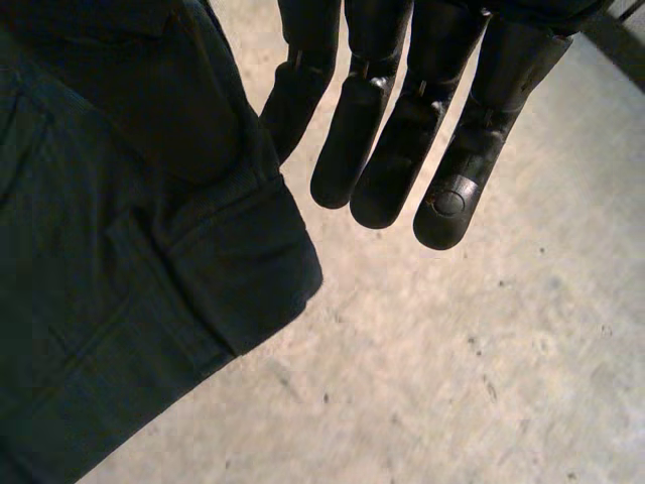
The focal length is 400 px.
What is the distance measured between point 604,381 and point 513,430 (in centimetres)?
20.6

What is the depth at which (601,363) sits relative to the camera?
67.6 centimetres

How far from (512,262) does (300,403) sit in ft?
1.47

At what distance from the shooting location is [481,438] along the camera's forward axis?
0.58 metres

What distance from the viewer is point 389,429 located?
553 millimetres

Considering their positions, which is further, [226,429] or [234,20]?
[234,20]

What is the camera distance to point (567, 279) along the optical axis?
0.73 metres

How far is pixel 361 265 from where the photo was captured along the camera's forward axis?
63.5 cm

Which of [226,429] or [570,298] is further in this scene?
[570,298]

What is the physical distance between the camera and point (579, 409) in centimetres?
63.5

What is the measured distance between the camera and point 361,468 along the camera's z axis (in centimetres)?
52.6

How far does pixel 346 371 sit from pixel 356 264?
6.45 inches

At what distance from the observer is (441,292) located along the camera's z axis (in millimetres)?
653

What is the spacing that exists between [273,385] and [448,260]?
0.36 m

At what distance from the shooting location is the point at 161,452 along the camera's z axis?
478 millimetres

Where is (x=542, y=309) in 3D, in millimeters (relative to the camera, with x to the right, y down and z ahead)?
(391, 123, 689)

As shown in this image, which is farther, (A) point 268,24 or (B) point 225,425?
(A) point 268,24

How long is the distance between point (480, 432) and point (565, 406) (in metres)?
0.17

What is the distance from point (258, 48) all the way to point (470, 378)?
0.68m

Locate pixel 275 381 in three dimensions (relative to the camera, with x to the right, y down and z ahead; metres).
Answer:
(-0.059, 0.194, 0.540)

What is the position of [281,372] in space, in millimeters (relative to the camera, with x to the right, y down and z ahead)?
(-51, 184, 545)
